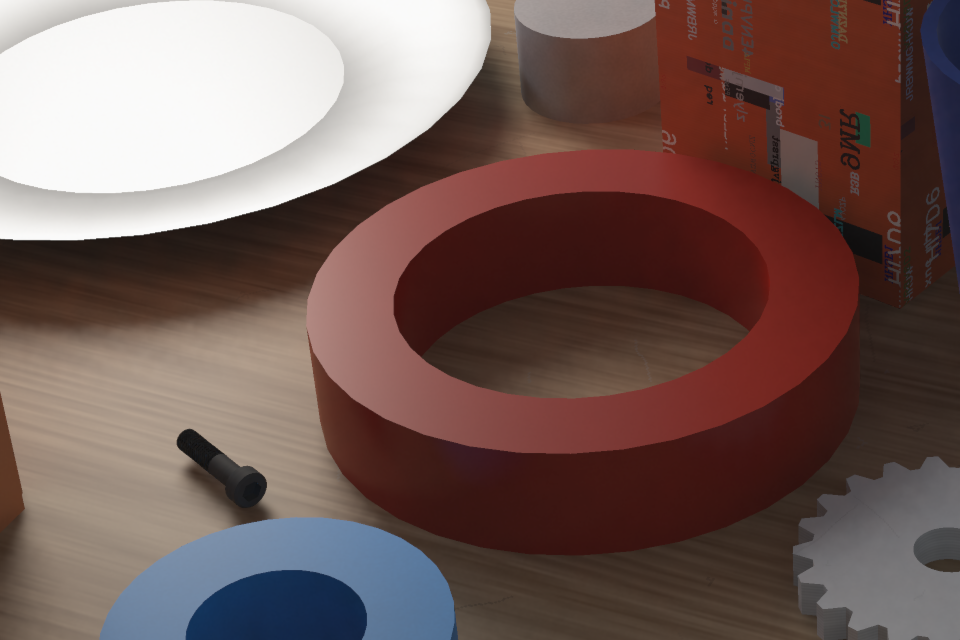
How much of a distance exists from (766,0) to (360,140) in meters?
0.114

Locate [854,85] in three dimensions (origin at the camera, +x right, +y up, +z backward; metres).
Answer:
(0.076, 0.048, -0.556)

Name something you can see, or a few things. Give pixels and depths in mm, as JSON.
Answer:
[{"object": "cylinder", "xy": [587, 58], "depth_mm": 646}]

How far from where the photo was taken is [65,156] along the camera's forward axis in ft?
2.153

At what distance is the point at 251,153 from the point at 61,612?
16.4 centimetres

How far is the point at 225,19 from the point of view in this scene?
2.327ft

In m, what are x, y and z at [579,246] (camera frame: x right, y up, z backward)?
(0.021, 0.016, -0.591)

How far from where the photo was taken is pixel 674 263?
586 mm

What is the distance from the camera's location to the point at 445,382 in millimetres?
528

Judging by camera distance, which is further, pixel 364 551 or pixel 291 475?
pixel 291 475

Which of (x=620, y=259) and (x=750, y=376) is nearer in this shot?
(x=750, y=376)

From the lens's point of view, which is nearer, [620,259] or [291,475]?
[291,475]

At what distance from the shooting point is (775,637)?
0.494 meters

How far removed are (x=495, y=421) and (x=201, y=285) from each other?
11.8cm

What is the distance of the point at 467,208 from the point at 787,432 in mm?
97

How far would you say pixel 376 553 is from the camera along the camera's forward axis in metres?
0.494

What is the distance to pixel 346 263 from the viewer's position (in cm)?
56.7

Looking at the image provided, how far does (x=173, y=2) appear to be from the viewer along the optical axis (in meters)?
0.720
